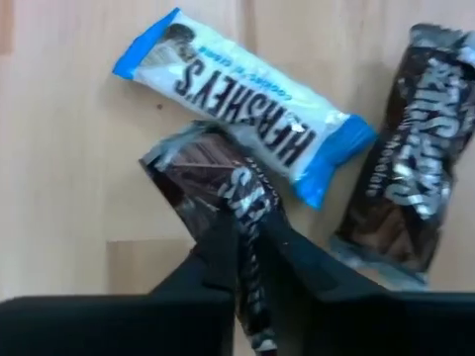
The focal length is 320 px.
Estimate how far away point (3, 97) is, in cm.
11.1
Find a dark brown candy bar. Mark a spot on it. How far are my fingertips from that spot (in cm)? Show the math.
Where the fingertips would meet: at (257, 231), depth: about 10.9 cm
Dark brown candy bar: at (420, 127), depth: about 8.2 cm
Ahead = object depth - fingertip depth = 8.2 - 10.9 = -2.7 cm
Right of the fingertips: about 3.9 cm
Down from the fingertips: about -3.1 cm
Straight-line distance = sqrt(ahead^2 + right^2 + down^2) = sqrt((-2.7)^2 + 3.9^2 + (-3.1)^2) = 5.7 cm
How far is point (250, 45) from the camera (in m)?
0.10
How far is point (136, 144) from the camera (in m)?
0.10
